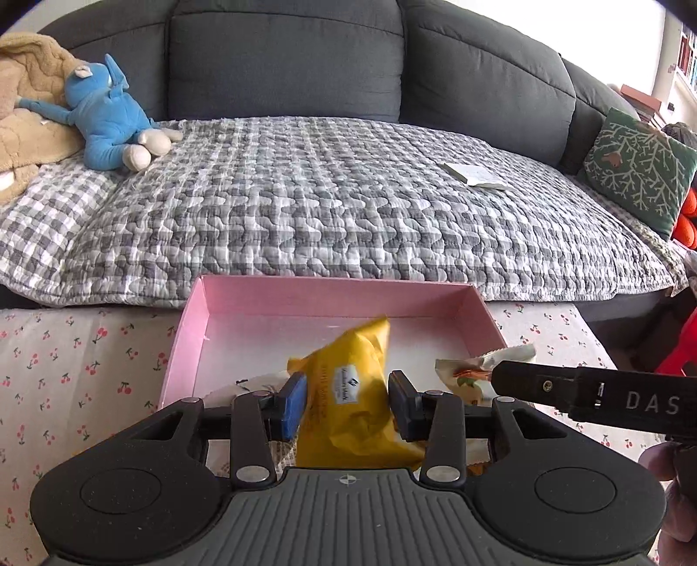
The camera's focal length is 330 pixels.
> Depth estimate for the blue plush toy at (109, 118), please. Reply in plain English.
That's 379 mm.
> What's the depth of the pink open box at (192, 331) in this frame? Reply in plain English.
I'd say 234 mm.
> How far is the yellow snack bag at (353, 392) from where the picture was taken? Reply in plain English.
About 123 mm from the camera.
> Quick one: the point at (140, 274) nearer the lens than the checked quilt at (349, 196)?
Yes
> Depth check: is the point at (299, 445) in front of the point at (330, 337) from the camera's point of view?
Yes
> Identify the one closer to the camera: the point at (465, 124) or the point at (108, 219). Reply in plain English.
Going with the point at (108, 219).
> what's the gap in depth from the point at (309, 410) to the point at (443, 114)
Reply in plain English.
I'd say 569 mm.
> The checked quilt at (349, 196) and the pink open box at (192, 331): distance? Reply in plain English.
That's roughly 217 mm.
